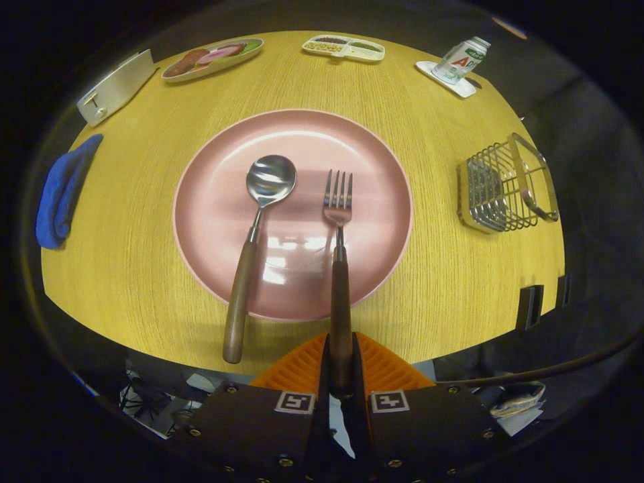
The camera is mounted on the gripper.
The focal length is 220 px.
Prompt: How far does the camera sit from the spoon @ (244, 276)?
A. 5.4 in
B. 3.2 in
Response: A. 5.4 in

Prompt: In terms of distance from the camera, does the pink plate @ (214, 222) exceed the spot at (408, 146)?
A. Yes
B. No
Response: B. No

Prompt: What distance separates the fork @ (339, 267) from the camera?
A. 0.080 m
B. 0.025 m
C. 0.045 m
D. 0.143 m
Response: D. 0.143 m

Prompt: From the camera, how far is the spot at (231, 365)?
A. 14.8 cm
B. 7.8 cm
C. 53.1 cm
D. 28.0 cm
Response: A. 14.8 cm

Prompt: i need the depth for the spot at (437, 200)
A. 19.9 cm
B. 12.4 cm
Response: A. 19.9 cm

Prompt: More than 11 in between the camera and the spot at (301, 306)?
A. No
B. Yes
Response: A. No

